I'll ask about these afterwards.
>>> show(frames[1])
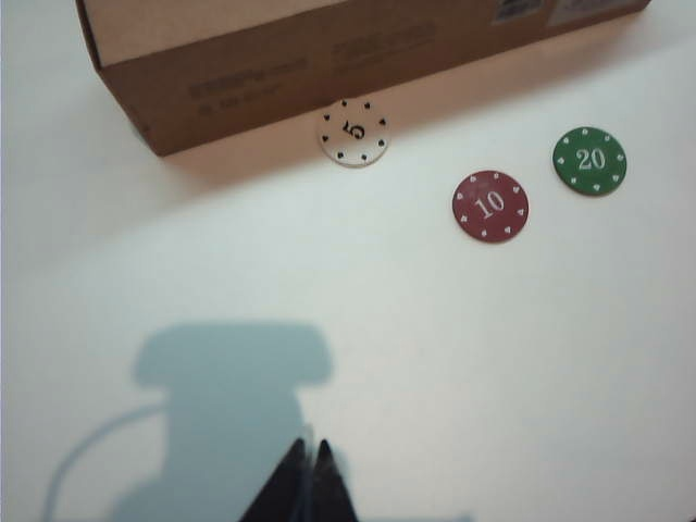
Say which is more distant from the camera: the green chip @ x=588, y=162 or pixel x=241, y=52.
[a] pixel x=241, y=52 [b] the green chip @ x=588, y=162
[b] the green chip @ x=588, y=162
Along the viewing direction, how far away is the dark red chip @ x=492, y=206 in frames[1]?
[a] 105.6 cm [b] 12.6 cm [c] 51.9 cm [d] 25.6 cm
[d] 25.6 cm
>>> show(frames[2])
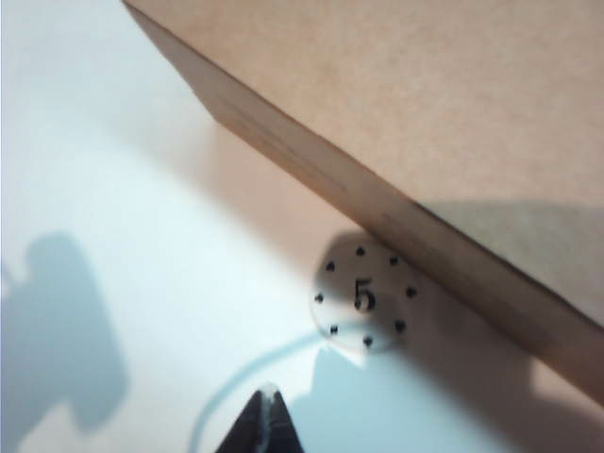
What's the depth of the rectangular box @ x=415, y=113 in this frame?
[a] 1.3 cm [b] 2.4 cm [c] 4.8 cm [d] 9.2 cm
[d] 9.2 cm
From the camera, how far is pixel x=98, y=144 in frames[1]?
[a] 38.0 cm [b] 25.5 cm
[b] 25.5 cm
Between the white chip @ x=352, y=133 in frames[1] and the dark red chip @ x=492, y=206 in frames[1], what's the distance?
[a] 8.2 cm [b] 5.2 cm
[a] 8.2 cm
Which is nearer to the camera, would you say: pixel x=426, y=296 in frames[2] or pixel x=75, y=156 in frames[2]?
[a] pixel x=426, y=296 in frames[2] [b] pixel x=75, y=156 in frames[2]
[a] pixel x=426, y=296 in frames[2]
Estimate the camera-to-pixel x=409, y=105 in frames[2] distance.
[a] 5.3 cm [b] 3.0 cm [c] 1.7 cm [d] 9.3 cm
[d] 9.3 cm
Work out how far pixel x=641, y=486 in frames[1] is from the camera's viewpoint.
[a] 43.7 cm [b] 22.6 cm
[b] 22.6 cm
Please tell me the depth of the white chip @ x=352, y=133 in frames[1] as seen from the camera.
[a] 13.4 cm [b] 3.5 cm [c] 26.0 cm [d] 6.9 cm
[c] 26.0 cm
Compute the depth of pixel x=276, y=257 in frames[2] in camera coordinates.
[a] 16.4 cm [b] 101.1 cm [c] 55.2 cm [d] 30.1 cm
[a] 16.4 cm
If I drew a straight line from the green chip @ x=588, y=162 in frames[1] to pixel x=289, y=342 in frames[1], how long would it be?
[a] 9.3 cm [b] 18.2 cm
[b] 18.2 cm
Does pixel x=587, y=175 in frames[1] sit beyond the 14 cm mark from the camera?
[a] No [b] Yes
[b] Yes
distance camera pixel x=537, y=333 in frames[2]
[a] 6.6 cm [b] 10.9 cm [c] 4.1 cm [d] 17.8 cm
[b] 10.9 cm
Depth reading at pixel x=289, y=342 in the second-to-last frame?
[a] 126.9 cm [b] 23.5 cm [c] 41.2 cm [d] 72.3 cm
[b] 23.5 cm
